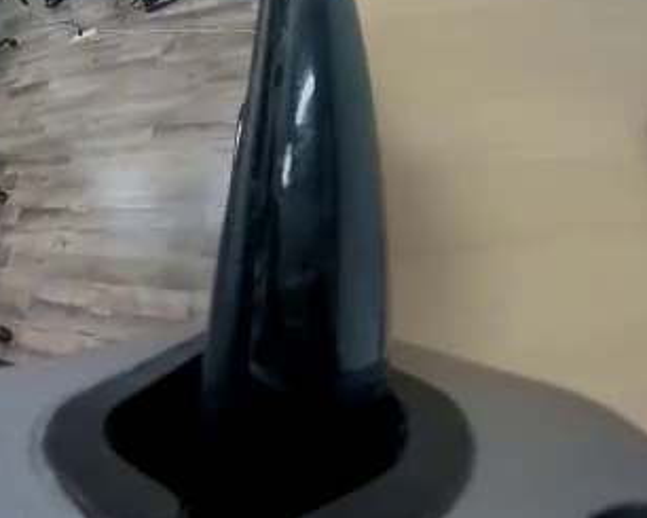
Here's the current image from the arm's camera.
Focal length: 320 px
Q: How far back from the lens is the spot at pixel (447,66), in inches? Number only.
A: 13.0
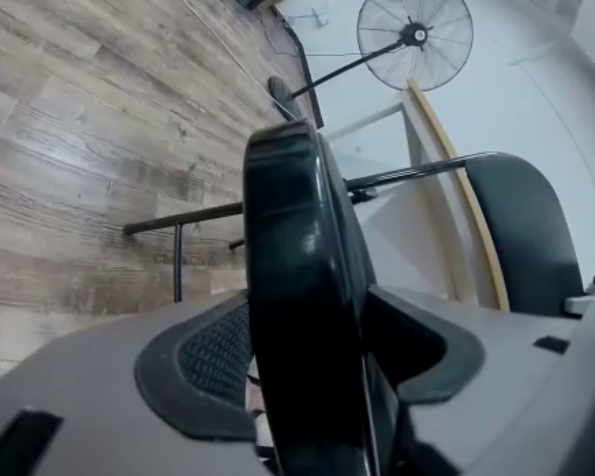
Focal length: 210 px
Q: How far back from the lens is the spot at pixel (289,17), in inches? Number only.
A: 72.2
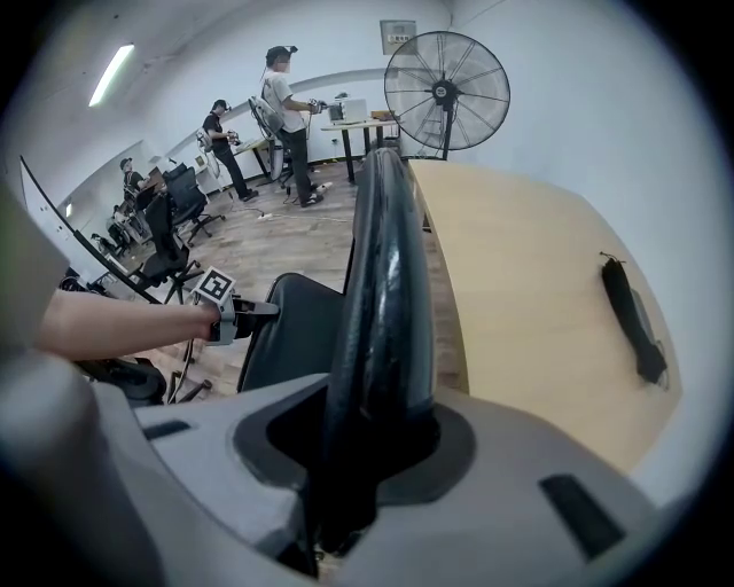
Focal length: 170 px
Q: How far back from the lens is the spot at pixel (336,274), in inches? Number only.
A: 51.5
